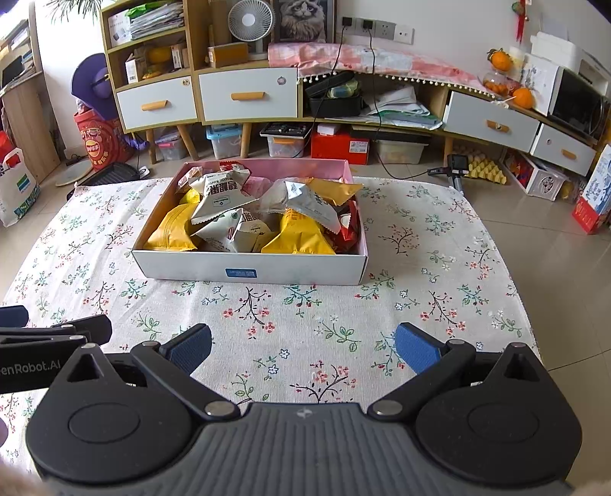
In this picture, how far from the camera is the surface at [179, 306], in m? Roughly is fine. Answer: Approx. 0.28 m.
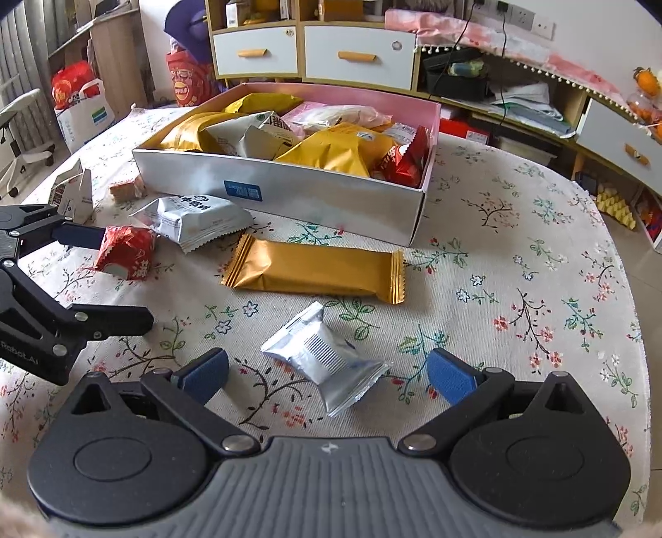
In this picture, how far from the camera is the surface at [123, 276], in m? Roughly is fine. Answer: Approx. 0.17 m.
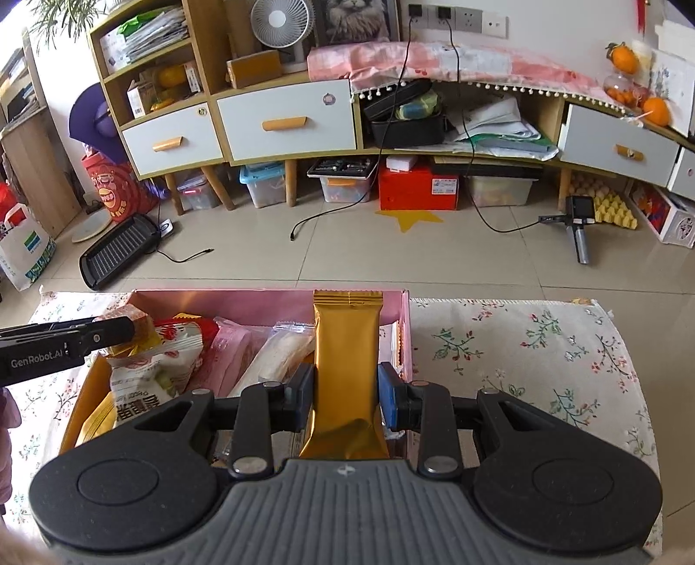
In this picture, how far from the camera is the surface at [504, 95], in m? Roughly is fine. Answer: Approx. 0.67 m.
